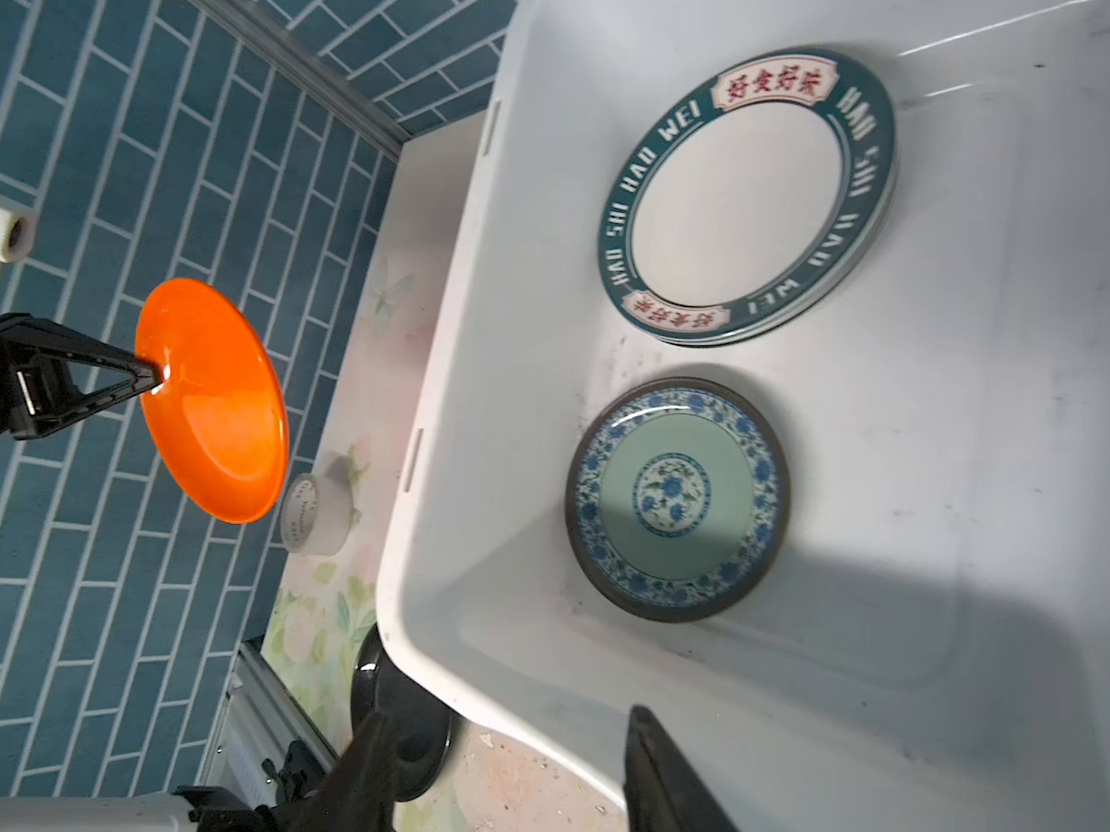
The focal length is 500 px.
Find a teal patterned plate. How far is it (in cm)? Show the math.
Position in the image: (678, 481)
Endpoints: (571, 469), (784, 531)
Apparent size = sqrt((784 - 571)^2 + (531 - 469)^2) = 222 px
Actual size: about 14.4 cm
Depth = focal length * actual size / apparent size = 500 * 14.4 / 222 = 32.4 cm
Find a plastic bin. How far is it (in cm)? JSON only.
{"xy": [940, 700], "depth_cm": 23.8}
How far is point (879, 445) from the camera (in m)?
0.273
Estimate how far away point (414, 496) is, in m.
0.301
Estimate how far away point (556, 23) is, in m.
0.327
